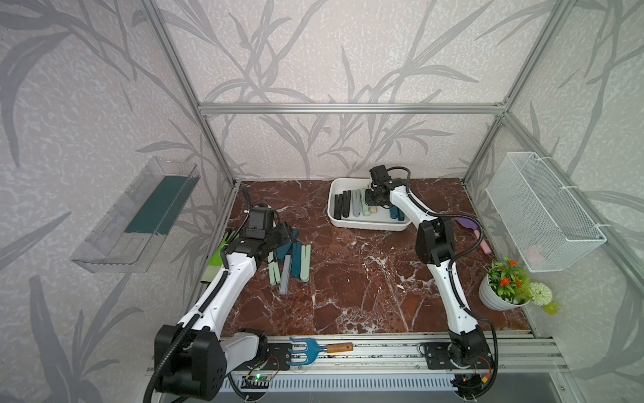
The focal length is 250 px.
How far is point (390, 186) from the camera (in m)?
0.82
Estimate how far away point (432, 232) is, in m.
0.66
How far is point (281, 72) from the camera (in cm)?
87.9
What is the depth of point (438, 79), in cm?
90.1
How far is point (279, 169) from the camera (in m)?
1.23
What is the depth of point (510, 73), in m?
0.88
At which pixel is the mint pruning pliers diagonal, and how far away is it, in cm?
(364, 209), 107.6 cm
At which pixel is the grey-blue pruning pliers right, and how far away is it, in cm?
(356, 195), 113.7 cm
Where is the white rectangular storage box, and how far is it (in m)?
(347, 208), 1.093 m
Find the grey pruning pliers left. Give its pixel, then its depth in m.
(283, 286), 0.865 m
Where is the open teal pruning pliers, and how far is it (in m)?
(294, 248), 0.968 m
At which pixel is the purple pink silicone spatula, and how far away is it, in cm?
(466, 223), 104.8 cm
